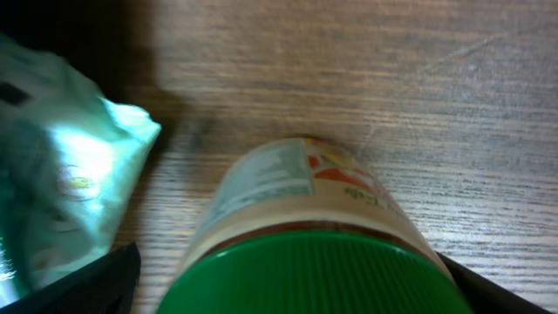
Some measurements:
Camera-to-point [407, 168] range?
11.0 cm.
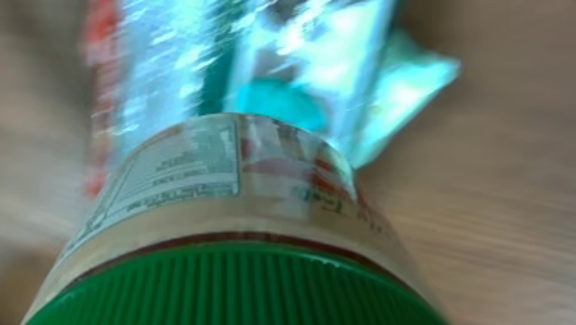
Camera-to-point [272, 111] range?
24.8 cm.
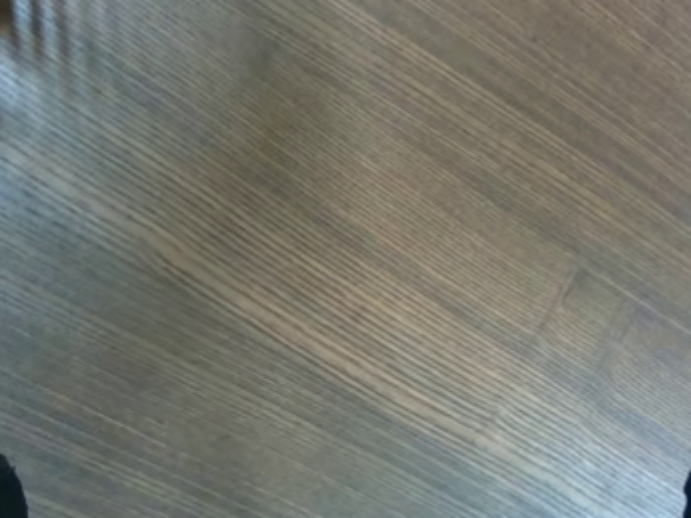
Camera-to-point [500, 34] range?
28.6 cm.
